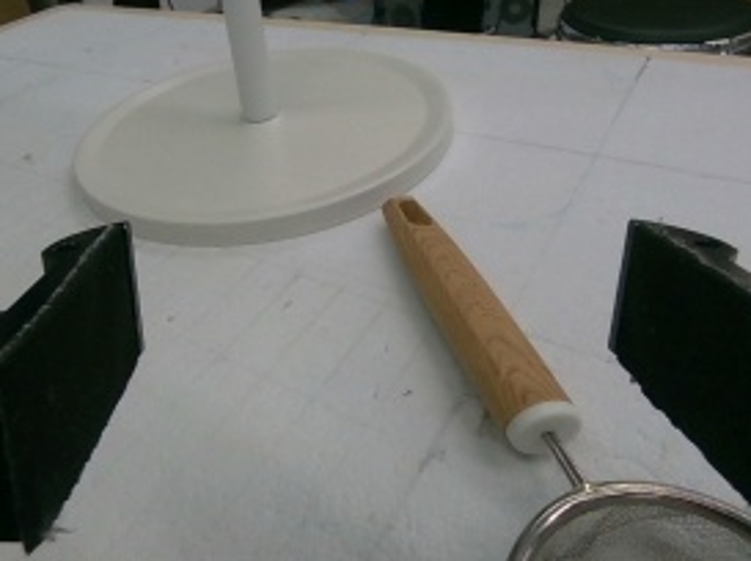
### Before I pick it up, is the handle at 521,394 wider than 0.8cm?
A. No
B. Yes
B

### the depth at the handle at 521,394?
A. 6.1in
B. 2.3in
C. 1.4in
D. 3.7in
A

